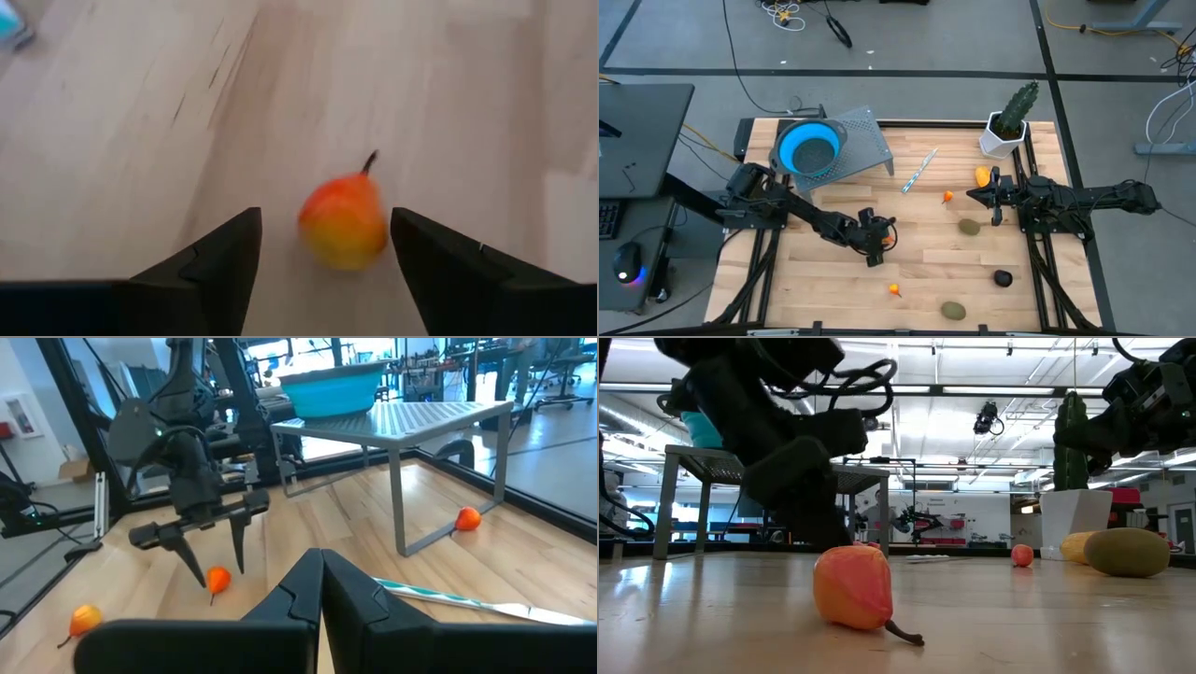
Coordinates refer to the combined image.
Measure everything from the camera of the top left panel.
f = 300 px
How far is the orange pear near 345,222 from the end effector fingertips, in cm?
1.4 cm.
